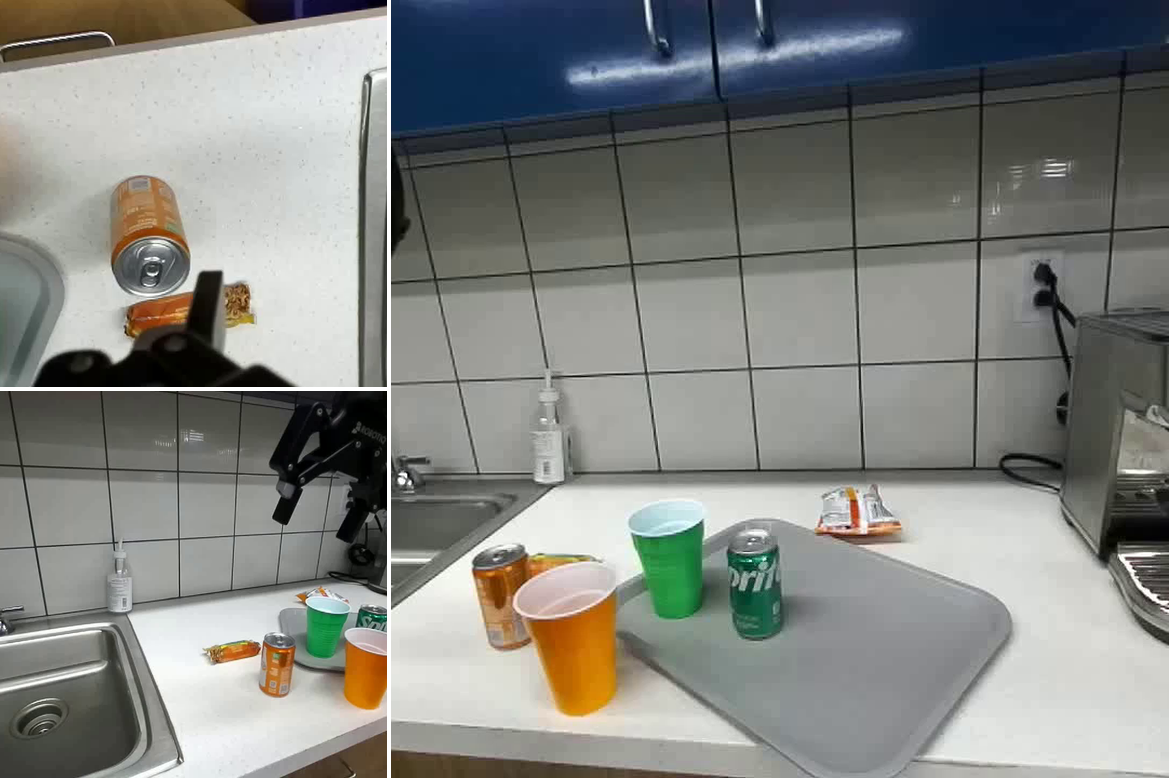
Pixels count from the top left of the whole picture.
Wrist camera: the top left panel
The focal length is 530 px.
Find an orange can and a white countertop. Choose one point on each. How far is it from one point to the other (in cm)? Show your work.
Orange can: at (150, 228), depth ≈ 37.5 cm
White countertop: at (270, 156), depth ≈ 47.7 cm
Difference across the image ≈ 10.8 cm
Depth difference = 47.7 − 37.5 = 10.2 cm
Distance = √(difference across the image² + depth difference²) = √(10.8² + 10.2²) = 14.9 cm
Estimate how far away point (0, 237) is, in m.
0.44
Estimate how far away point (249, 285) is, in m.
0.54
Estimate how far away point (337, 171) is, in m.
0.50
